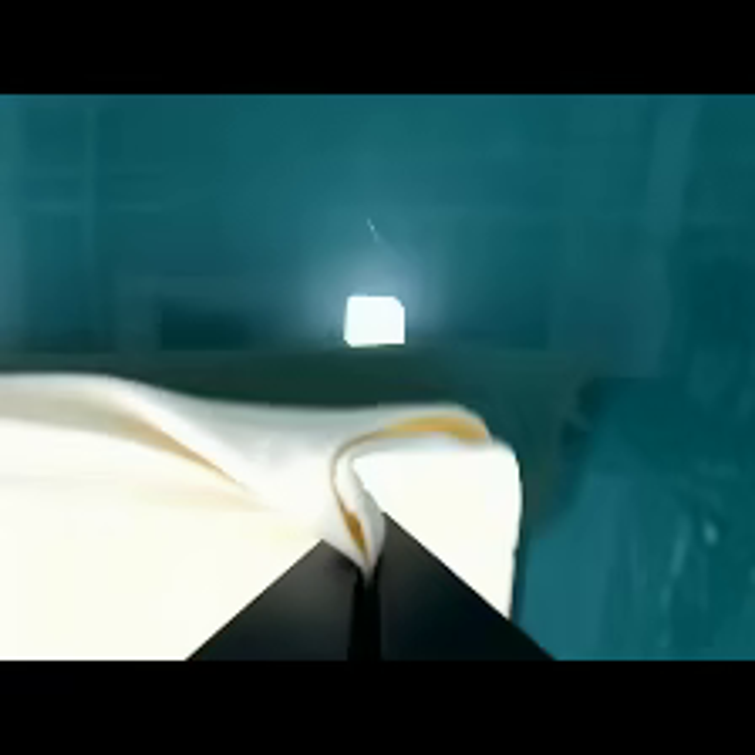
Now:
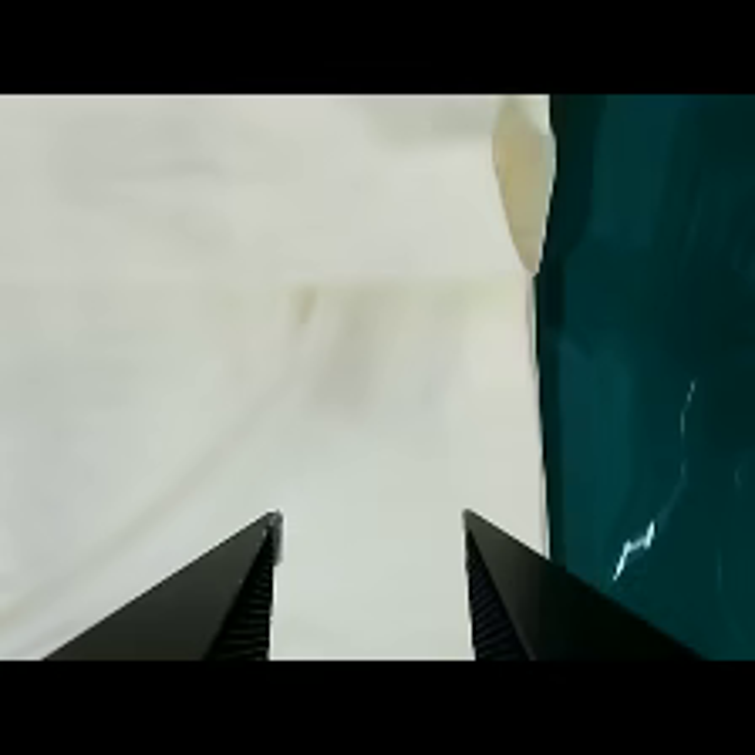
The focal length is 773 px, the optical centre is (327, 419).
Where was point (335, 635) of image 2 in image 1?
out of view
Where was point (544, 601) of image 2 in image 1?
on the gripper
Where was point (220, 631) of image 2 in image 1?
on the gripper
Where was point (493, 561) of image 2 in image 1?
on the gripper
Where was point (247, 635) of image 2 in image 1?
on the gripper
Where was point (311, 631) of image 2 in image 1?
out of view
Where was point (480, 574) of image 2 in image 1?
on the gripper
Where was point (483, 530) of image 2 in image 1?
on the gripper
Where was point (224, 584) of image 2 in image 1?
on the gripper
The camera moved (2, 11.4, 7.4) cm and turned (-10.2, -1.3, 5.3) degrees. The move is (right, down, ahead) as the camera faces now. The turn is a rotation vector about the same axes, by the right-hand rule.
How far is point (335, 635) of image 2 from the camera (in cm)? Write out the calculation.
Match in image 1: out of view, so can't triangulate
Depth by eye: about 33.0 cm
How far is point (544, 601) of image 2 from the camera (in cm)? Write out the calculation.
Match in image 1: it moves with the camera, so can't triangulate
Depth by eye: about 12.4 cm
